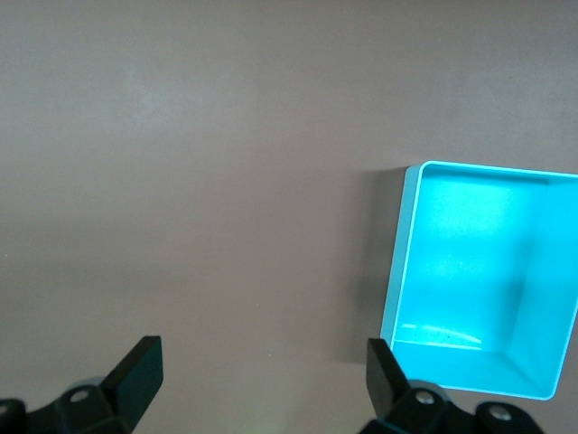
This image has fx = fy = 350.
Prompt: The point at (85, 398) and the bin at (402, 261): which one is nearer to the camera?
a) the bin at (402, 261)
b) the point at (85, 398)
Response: b) the point at (85, 398)

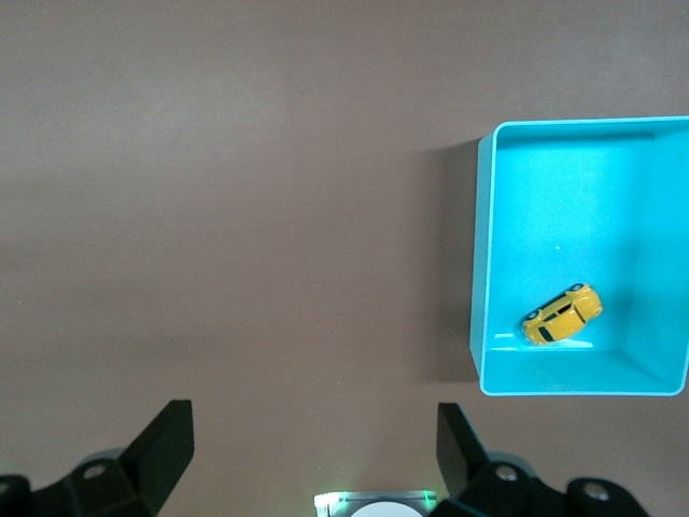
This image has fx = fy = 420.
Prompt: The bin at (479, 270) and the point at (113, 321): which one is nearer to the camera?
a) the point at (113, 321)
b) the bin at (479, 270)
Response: b) the bin at (479, 270)

